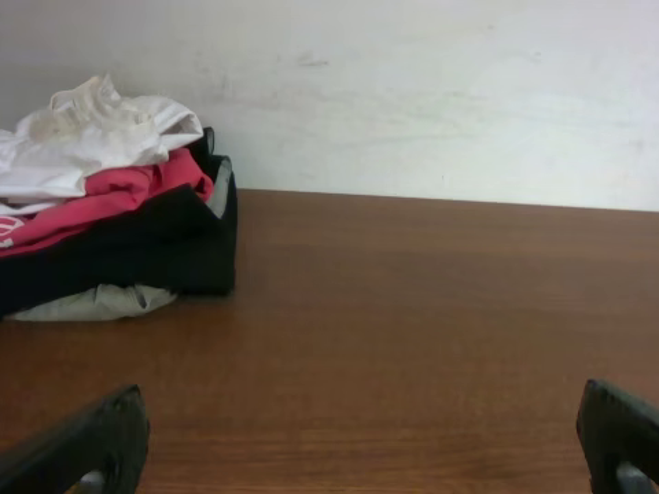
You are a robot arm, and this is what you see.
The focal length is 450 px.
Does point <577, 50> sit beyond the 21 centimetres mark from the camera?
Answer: yes
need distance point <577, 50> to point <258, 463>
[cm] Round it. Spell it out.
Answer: fifty-seven centimetres
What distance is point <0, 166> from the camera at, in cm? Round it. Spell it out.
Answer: forty-two centimetres
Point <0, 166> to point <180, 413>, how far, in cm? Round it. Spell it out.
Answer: twenty-nine centimetres
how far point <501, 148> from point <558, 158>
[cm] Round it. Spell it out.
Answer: eight centimetres
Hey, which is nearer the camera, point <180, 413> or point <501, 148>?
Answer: point <180, 413>
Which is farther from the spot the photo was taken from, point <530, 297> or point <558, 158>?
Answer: point <558, 158>
